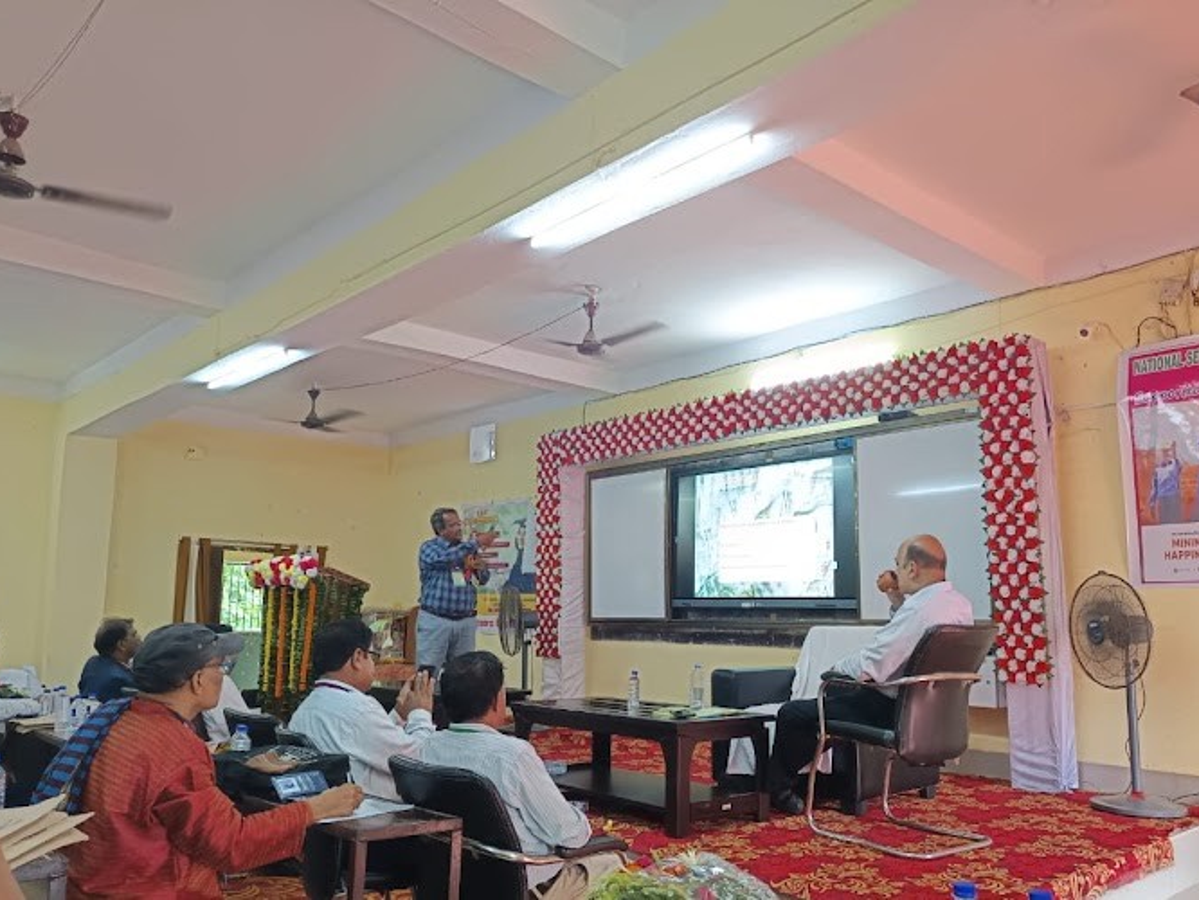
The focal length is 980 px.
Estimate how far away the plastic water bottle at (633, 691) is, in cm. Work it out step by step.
Edge pixels: (633, 668), (633, 714)
True size ≈ 23.7 cm
Size in the image = 714 - 668 = 46 px
Depth = focal length × true size / size in the image = 980 × 23.7 / 46 = 504.9 cm
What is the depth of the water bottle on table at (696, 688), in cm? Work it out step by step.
Edge pixels: (698, 662), (696, 709)
True size ≈ 26.1 cm
Size in the image = √((698 - 696)² + (709 - 662)²) = 47 px
Depth = focal length × true size / size in the image = 980 × 26.1 / 47 = 544.2 cm
